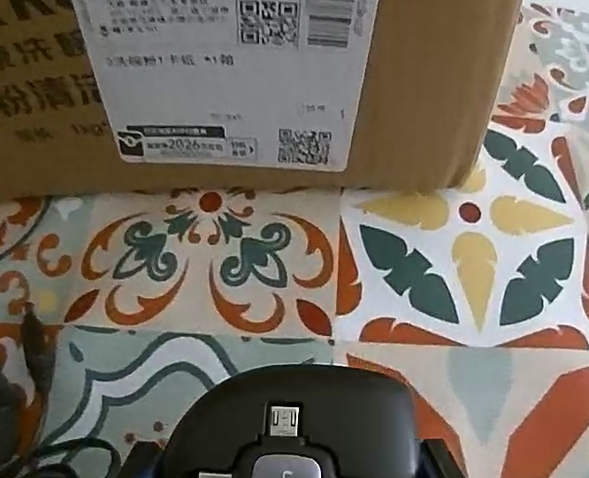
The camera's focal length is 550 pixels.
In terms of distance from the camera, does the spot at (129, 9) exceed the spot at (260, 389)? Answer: yes
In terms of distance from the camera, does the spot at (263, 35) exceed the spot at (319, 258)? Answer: no
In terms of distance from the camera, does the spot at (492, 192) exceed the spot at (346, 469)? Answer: yes
